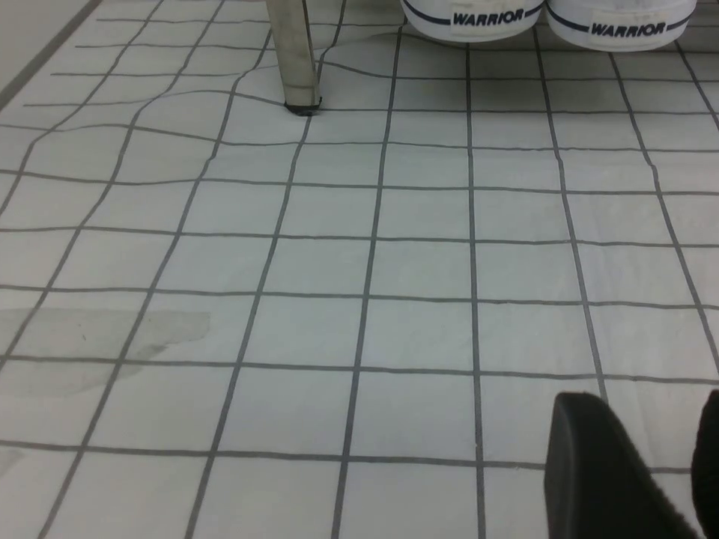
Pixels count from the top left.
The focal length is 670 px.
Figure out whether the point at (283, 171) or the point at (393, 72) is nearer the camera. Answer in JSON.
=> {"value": "point at (283, 171)"}
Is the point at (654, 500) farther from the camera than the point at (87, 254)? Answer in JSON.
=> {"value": false}
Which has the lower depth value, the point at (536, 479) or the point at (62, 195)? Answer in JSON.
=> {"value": "point at (536, 479)"}
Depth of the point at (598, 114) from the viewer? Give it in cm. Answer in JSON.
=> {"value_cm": 39.4}
